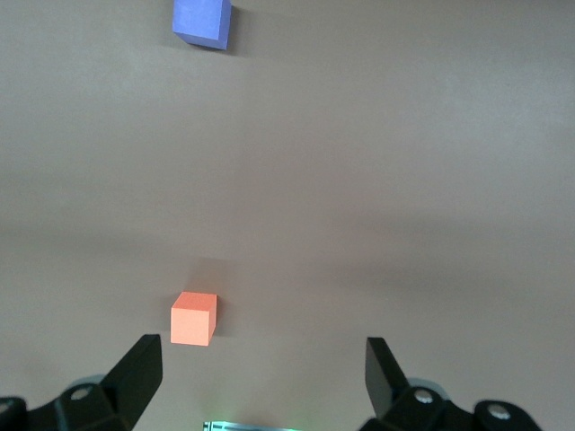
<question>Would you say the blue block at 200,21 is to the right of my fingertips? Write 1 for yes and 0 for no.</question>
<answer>0</answer>
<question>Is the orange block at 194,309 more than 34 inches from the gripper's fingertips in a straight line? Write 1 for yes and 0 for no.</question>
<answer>0</answer>
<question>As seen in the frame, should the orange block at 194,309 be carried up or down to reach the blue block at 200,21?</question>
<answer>Up</answer>
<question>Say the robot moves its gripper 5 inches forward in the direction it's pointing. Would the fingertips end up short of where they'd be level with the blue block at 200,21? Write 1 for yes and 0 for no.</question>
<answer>1</answer>
